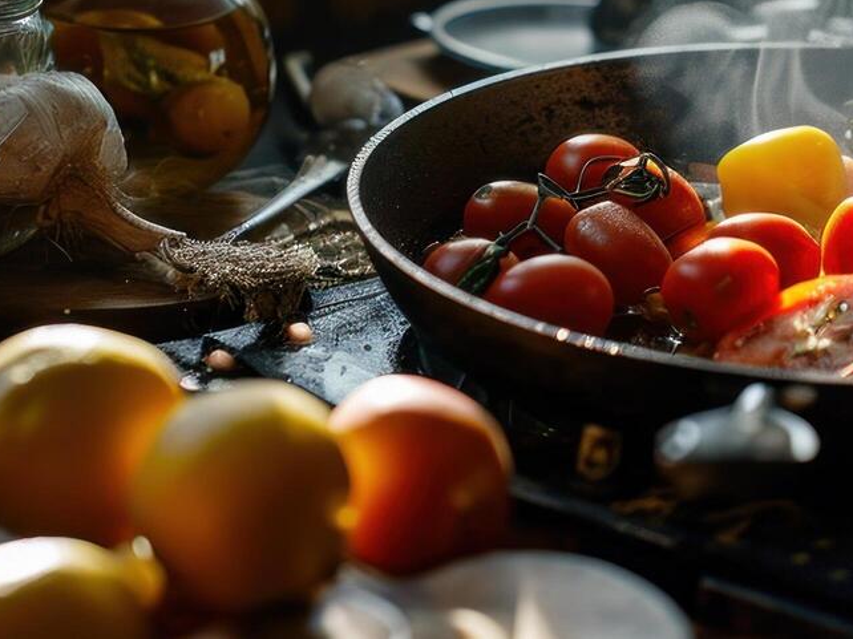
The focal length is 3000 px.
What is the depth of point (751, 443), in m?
0.81
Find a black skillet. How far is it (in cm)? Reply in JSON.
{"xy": [840, 411], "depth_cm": 86.8}
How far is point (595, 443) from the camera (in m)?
0.90
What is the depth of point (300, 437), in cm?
79.0
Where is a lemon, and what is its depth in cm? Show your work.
Pixel: (245, 497)
Opposite edges: (221, 610), (267, 381)
Size in pixels = √((267 − 221)² + (610 − 381)²) = 234 px
Physical size ≈ 6.1 cm
Depth = focal length × physical size / size in pixels = 3000 × 6.1 / 234 = 78.2 cm
